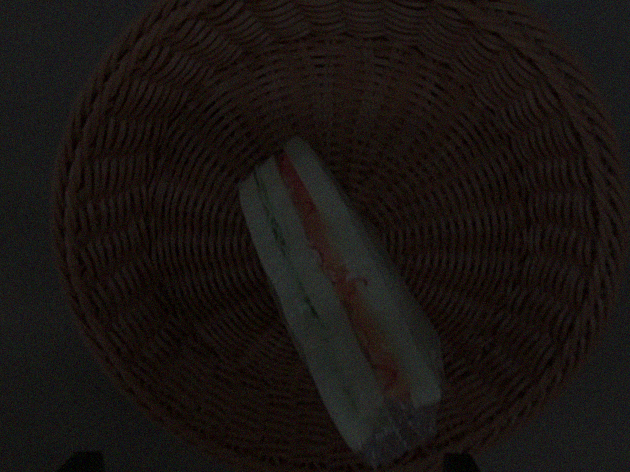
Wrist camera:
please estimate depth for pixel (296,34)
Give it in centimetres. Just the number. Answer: 29.6
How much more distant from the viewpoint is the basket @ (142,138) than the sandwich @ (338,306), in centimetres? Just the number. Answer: 5.0
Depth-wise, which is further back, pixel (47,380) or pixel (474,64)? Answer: pixel (47,380)
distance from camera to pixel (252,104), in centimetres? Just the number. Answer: 31.0
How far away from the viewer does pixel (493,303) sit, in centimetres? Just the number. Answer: 33.9
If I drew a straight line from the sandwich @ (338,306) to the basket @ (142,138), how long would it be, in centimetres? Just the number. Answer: 14.0
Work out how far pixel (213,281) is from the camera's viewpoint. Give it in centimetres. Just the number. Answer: 34.2
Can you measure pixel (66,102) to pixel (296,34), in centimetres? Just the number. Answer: 13.7
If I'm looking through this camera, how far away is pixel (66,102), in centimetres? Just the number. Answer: 32.8
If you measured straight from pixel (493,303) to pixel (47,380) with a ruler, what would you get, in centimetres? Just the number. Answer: 30.2
